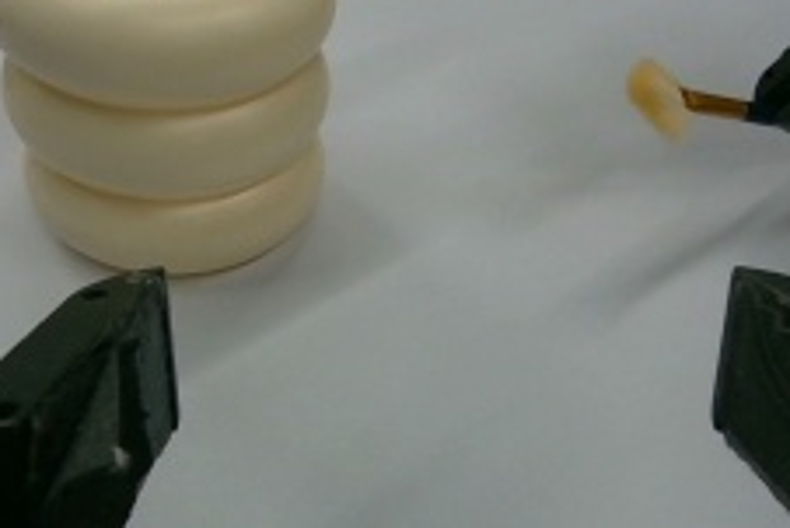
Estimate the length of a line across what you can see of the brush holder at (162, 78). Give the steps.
Real size ≈ 9.6 cm
Opposite edges: (0, 70), (328, 87)
Size in the image = √((328 − 0)² + (87 − 70)²) = 328 px
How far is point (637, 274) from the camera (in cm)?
28.4
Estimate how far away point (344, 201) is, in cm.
29.5
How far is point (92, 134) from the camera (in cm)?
21.0
